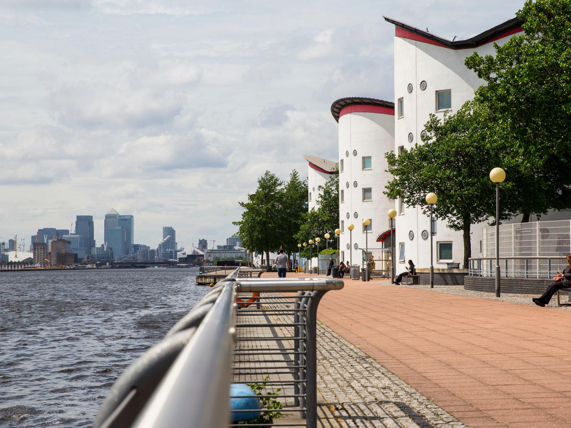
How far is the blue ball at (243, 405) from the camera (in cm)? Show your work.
Opposite edges: (244, 384), (244, 421)
Physical span ≈ 30.1 cm
Span in the image = 421 - 384 = 37 px
Focal length ≈ 660 px
Depth = focal length · physical span / span in the image = 660 · 30.1 / 37 = 536.9 cm
